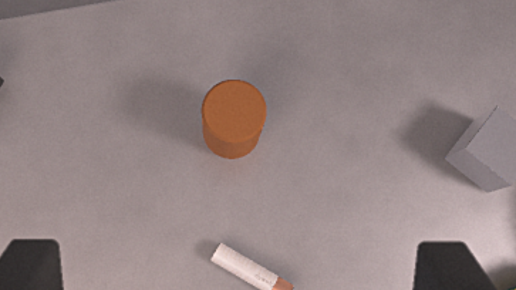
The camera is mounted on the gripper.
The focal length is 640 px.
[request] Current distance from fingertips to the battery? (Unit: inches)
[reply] Around 7.2 inches to the battery.
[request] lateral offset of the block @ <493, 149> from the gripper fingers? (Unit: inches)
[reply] It comes to 5.1 inches right.
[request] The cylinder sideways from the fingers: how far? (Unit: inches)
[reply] Just about 0.1 inches left.
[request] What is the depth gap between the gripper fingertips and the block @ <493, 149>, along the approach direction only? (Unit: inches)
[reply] Still 7.0 inches.
